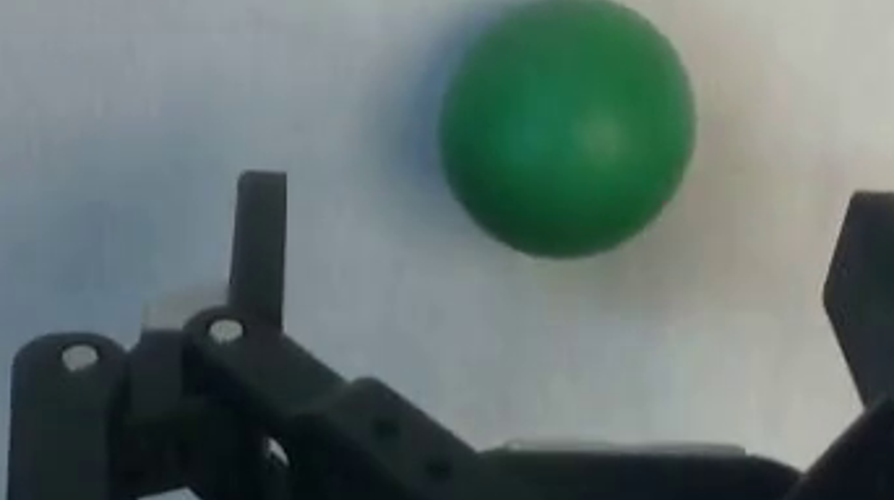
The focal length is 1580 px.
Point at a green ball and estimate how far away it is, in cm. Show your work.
Location: (569, 121)
Endpoints: (509, 242), (625, 10)
Span in pixels = sqrt((625 - 509)**2 + (242 - 10)**2) = 259 px
True span ~ 4.2 cm
Distance = focal length * true span / span in pixels = 1580 * 4.2 / 259 = 25.6 cm
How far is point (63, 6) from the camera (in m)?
0.29
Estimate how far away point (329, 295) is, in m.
0.32
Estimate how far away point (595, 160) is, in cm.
25.7
